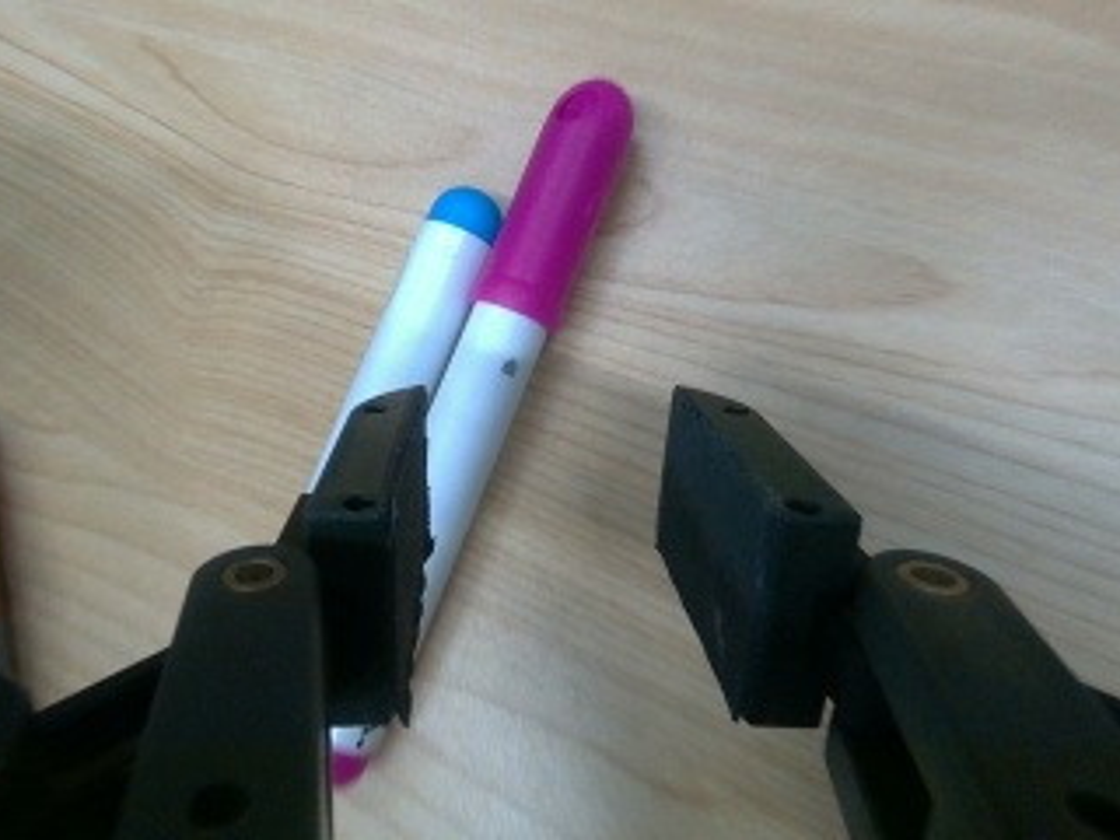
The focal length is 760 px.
Along the camera's viewing axis, the pink cap near 526,281 is 134 mm out.
The pink cap near 526,281 is roughly 14 mm across.
Physically, the pink cap near 526,281 is about 45 mm in length.
